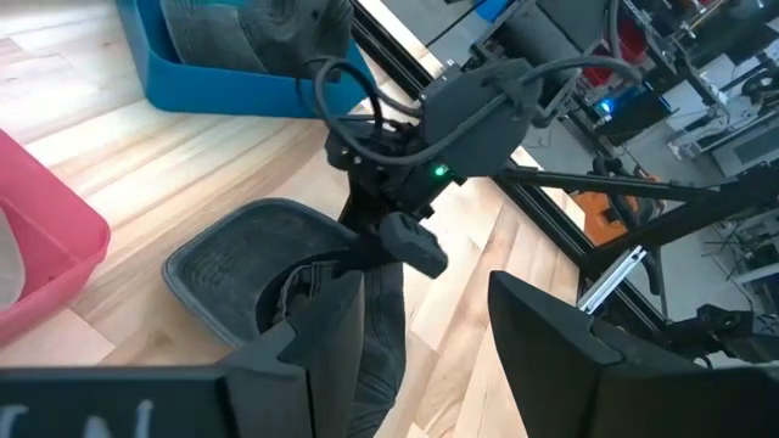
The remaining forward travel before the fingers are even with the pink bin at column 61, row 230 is 156 millimeters.
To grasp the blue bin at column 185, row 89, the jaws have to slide left.
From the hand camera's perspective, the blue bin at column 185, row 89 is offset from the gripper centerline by 48 millimeters up.
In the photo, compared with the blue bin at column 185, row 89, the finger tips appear lower.
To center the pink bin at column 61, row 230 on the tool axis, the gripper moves 242 millimeters left and 43 millimeters down.
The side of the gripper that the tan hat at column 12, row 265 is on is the left.
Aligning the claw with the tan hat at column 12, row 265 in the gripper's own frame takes 220 millimeters left and 41 millimeters down.
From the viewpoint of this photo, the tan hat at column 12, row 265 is 215 millimeters away.
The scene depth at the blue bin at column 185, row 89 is 370 millimeters.
